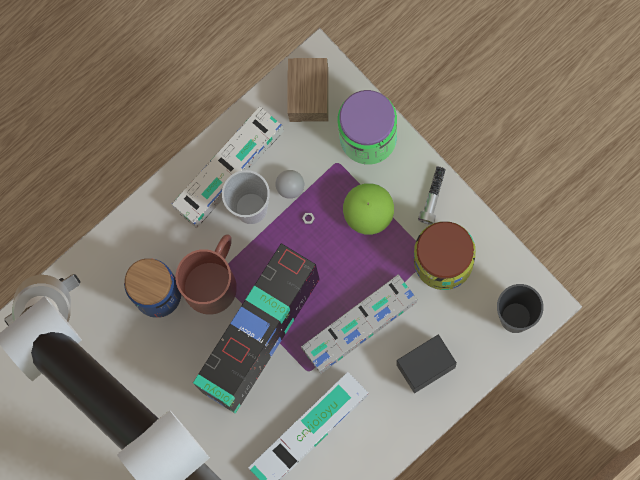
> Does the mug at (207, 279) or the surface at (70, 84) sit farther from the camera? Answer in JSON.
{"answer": "surface at (70, 84)"}
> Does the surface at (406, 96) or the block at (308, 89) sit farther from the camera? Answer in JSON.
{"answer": "surface at (406, 96)"}
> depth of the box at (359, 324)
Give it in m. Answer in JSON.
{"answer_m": 3.03}
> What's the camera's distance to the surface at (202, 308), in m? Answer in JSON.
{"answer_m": 3.01}
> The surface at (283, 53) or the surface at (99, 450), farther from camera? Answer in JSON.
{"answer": "surface at (283, 53)"}
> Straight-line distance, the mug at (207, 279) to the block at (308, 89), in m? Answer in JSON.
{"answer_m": 0.32}
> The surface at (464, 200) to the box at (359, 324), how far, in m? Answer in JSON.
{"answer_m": 0.25}
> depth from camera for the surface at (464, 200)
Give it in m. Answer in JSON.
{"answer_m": 3.09}
